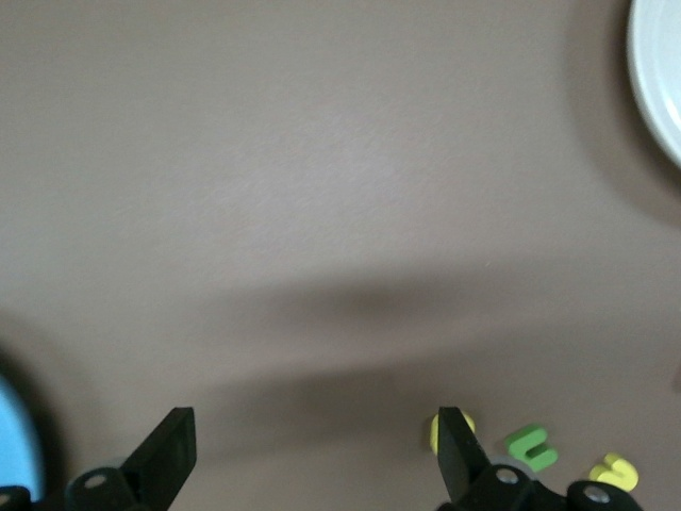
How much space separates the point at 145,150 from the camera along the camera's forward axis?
0.238 m

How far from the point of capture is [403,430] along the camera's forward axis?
0.813 ft

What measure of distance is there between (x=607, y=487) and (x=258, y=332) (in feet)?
0.610

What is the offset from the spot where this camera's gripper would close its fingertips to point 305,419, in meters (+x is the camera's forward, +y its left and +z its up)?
(0.083, 0.012, -0.034)

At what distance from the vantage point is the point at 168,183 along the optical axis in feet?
0.785

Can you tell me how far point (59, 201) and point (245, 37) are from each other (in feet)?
0.474

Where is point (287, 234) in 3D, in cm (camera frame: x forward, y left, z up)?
(24.1, 3.3, 1.5)

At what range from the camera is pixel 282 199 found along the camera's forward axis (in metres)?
0.240

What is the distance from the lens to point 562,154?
24.0 cm

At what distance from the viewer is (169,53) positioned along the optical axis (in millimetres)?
235

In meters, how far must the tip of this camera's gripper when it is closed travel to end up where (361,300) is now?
0.090

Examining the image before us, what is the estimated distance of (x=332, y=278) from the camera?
0.796ft

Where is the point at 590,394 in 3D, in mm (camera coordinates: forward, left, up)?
(248, -150, -82)

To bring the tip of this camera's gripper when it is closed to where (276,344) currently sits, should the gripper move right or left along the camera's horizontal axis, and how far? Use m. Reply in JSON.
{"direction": "left", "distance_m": 0.030}

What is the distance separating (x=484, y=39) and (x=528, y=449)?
24.2cm

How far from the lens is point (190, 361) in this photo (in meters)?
0.244

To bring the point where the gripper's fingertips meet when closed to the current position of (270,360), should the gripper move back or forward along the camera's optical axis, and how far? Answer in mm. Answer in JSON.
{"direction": "forward", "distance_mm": 80}

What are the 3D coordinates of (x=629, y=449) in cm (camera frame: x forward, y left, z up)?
(25.1, -17.5, -11.6)

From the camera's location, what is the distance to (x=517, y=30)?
0.775 feet

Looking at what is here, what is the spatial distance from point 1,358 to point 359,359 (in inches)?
8.35

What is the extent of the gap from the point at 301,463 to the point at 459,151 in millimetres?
208

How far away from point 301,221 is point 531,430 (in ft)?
0.610
